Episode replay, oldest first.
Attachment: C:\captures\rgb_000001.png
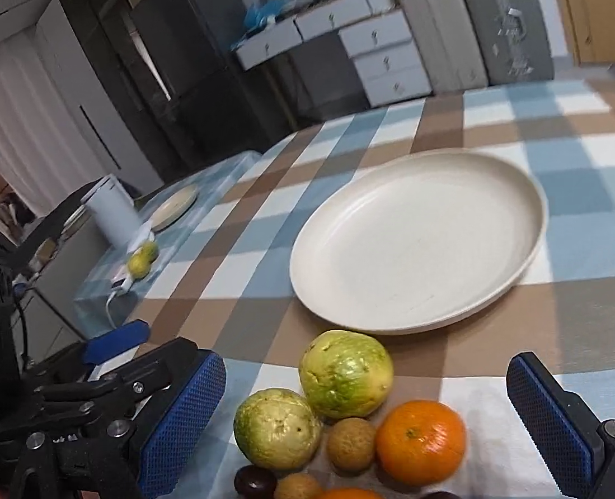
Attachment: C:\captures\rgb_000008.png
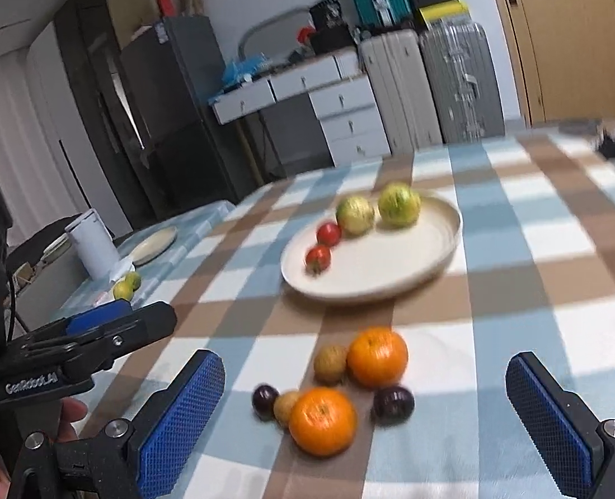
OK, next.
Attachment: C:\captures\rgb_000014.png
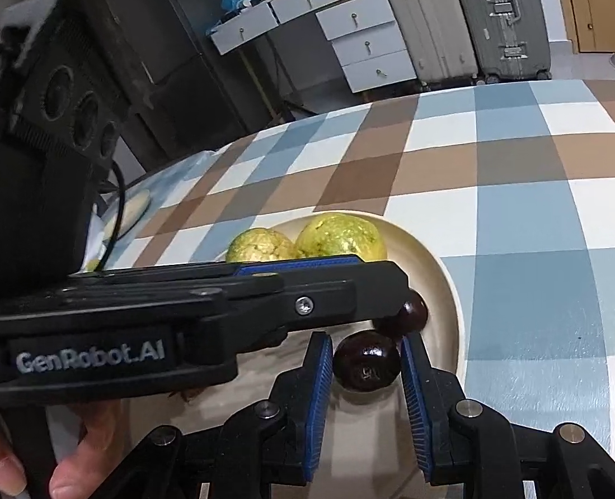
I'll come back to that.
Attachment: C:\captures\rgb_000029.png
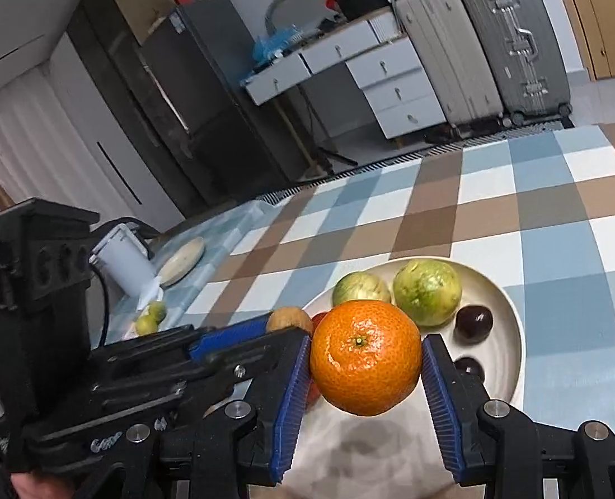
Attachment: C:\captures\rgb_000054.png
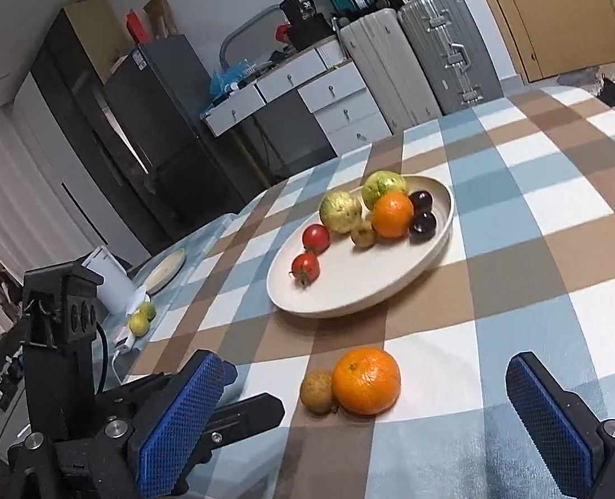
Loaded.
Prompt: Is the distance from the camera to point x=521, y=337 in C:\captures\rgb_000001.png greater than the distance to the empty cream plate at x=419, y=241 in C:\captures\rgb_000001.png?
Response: no

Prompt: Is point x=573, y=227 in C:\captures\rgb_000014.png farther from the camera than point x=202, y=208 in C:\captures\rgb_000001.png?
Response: no

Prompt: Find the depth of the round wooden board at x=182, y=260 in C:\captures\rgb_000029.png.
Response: around 99.7cm

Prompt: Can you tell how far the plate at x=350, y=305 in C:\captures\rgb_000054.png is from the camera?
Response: around 24.6cm

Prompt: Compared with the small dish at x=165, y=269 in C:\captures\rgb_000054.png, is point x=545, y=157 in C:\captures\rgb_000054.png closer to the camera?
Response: yes

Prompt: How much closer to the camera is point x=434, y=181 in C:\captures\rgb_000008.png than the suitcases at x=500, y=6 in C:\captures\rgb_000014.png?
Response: 50.0cm

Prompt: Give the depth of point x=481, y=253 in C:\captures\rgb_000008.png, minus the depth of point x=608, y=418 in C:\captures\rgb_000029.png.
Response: 19.0cm

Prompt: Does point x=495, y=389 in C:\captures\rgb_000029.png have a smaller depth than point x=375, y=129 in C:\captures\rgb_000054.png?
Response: yes

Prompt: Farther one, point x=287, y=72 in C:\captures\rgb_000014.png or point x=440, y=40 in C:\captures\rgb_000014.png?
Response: point x=287, y=72 in C:\captures\rgb_000014.png

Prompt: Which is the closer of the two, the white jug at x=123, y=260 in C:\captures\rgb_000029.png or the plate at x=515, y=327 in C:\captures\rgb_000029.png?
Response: the plate

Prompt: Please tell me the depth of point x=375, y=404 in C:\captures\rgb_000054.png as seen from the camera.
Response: around 17.7cm

